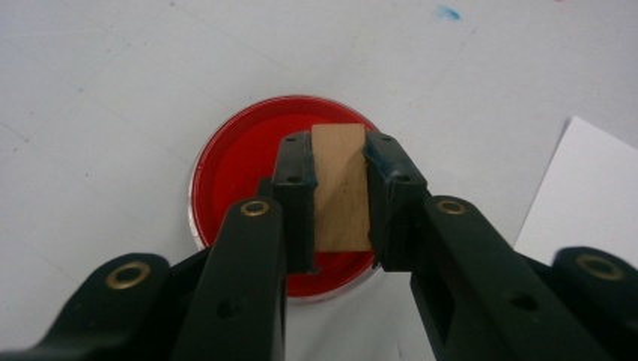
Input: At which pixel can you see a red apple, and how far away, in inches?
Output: I can't spot any red apple.
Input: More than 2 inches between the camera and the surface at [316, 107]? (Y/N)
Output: Y
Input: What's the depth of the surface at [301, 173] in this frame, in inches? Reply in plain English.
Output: The estimated depth of the surface at [301, 173] from the camera is 3.3 inches.
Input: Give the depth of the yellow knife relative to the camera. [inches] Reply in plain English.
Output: I can't see the yellow knife here.
